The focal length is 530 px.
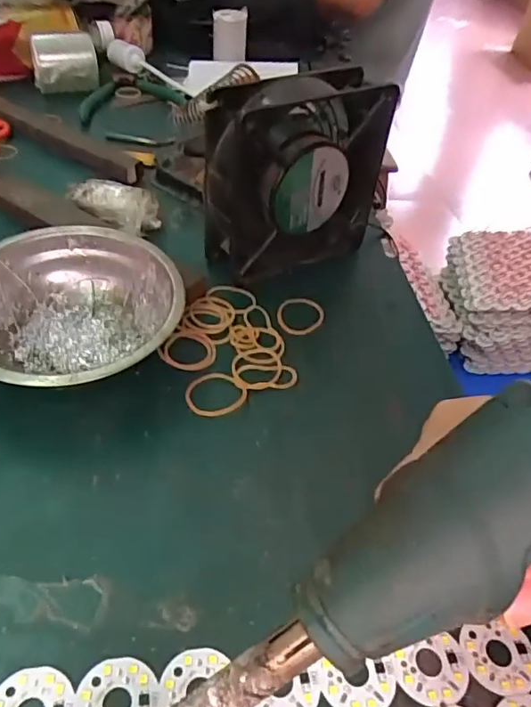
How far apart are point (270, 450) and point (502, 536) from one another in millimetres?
164

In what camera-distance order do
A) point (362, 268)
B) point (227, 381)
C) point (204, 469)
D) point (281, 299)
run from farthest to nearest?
1. point (362, 268)
2. point (281, 299)
3. point (227, 381)
4. point (204, 469)

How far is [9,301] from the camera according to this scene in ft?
1.070

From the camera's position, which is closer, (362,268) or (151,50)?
(362,268)

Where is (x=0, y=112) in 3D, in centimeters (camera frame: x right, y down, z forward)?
(-26.0, -23.5, 52.4)

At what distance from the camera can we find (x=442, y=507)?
0.132 m

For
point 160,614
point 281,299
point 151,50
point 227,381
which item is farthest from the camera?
point 151,50

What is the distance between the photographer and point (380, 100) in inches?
13.55

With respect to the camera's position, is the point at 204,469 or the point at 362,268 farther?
the point at 362,268

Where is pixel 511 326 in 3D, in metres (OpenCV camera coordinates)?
(0.435, -0.047, 0.963)

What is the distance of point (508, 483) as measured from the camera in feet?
0.427

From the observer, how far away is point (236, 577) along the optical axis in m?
0.230

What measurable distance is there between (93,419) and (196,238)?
18.1cm

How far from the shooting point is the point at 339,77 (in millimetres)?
361

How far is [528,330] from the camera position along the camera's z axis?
3.165ft

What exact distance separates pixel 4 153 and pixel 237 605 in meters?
0.462

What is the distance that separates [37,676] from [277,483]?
0.131 metres

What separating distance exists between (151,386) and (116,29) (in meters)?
0.581

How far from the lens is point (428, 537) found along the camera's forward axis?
0.131 meters

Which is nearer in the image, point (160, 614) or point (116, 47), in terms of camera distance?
point (160, 614)

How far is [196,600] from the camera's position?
22.2cm

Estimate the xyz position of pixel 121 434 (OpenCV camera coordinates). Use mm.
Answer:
(-77, 44, 282)

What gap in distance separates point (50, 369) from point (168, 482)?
10.3 centimetres
